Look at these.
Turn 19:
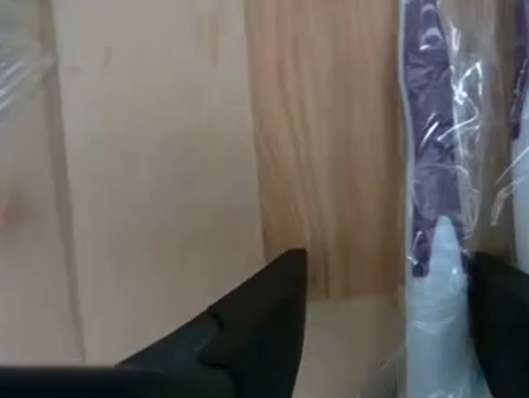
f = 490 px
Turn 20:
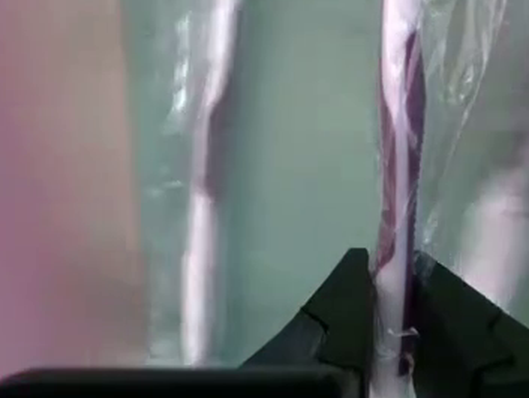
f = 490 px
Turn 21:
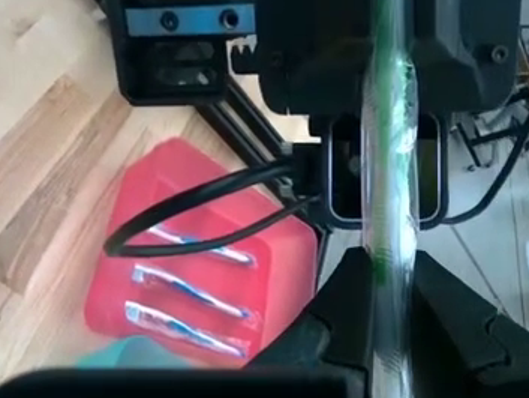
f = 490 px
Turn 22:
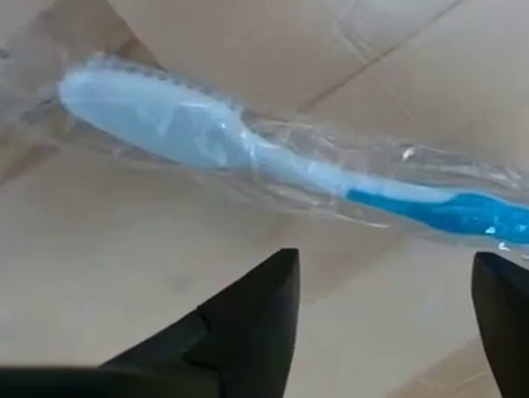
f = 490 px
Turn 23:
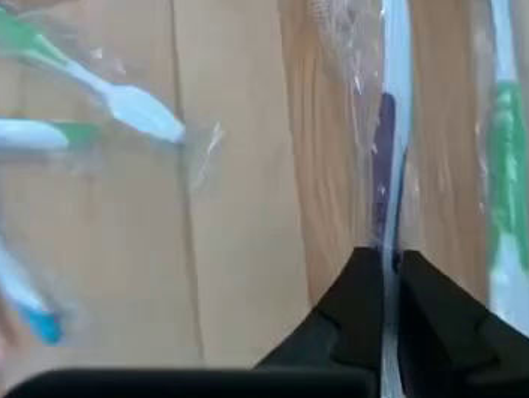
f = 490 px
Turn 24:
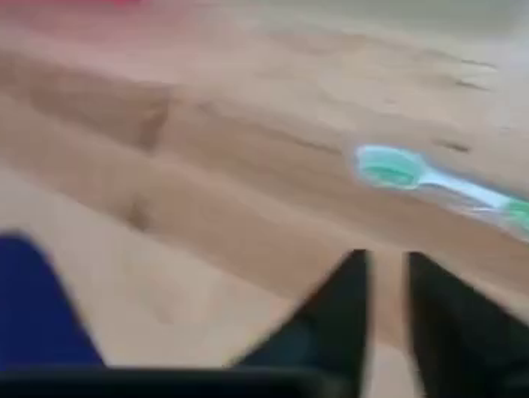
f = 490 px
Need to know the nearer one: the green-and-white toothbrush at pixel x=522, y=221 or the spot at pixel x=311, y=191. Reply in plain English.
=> Of the green-and-white toothbrush at pixel x=522, y=221 and the spot at pixel x=311, y=191, nearest the camera position is the green-and-white toothbrush at pixel x=522, y=221.
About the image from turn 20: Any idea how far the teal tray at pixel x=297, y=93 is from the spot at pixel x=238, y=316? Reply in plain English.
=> distance from the teal tray at pixel x=297, y=93 to the spot at pixel x=238, y=316 is roughly 8 cm
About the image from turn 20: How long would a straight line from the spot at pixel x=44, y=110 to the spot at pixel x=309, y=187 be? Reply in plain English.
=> A string stretched from the spot at pixel x=44, y=110 to the spot at pixel x=309, y=187 would measure 9 cm.
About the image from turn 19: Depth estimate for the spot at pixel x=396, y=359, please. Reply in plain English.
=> The distance between the lens and the spot at pixel x=396, y=359 is 11 cm.
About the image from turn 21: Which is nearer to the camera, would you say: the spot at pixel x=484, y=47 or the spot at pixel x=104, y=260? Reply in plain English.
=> Of the spot at pixel x=484, y=47 and the spot at pixel x=104, y=260, the one in front from the camera's view is the spot at pixel x=484, y=47.
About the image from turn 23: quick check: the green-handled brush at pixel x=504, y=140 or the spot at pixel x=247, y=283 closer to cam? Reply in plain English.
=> Of the spot at pixel x=247, y=283 and the green-handled brush at pixel x=504, y=140, the one nearer the lens is the green-handled brush at pixel x=504, y=140.
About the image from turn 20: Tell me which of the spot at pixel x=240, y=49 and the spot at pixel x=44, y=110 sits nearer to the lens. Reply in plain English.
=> Checking the spot at pixel x=240, y=49 against the spot at pixel x=44, y=110, the one with less depth is the spot at pixel x=240, y=49.
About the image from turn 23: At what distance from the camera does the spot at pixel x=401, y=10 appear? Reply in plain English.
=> From where the picture was taken, the spot at pixel x=401, y=10 is about 16 cm away.
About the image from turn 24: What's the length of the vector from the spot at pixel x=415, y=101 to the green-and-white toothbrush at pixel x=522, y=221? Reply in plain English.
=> The distance separating the spot at pixel x=415, y=101 and the green-and-white toothbrush at pixel x=522, y=221 is roughly 7 cm.
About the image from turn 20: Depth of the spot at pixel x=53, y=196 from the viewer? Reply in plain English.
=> By my estimate, the spot at pixel x=53, y=196 is 18 cm from the camera.
